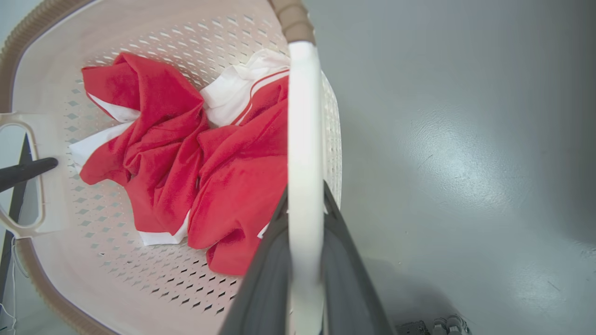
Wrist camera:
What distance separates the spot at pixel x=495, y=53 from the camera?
About 10.7 inches

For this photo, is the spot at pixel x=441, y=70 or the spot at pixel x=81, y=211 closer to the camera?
The spot at pixel x=81, y=211

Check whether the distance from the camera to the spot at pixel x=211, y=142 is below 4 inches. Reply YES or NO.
NO

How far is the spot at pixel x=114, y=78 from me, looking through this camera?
About 7.3 inches

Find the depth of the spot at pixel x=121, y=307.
About 7.0 inches

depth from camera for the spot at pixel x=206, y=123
About 8.8 inches

